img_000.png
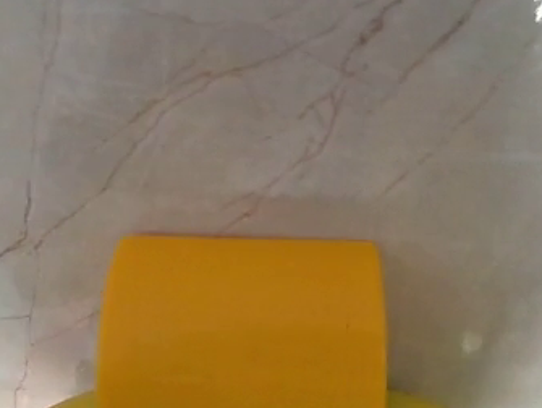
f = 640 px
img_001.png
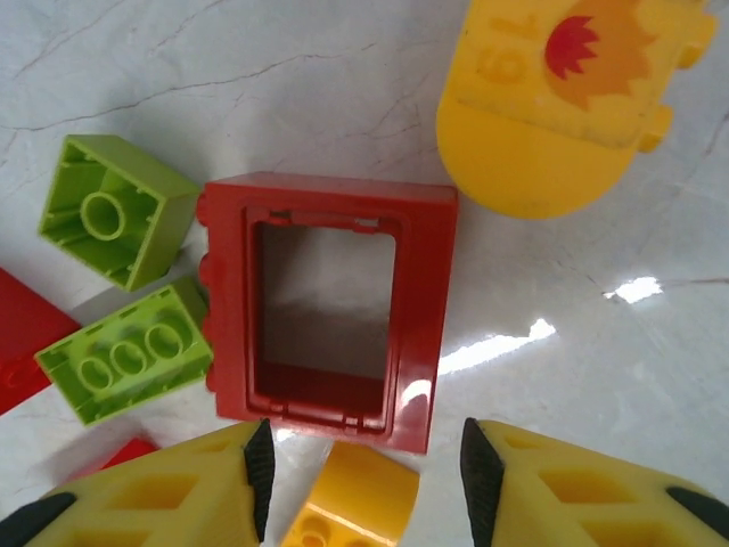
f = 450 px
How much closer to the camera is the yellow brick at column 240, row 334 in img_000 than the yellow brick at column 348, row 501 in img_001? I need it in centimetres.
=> 7.1 cm
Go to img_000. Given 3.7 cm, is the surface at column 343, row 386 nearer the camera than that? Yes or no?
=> no
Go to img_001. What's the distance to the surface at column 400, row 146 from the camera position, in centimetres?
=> 12.1 cm
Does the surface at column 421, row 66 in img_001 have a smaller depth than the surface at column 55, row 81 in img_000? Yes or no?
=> no
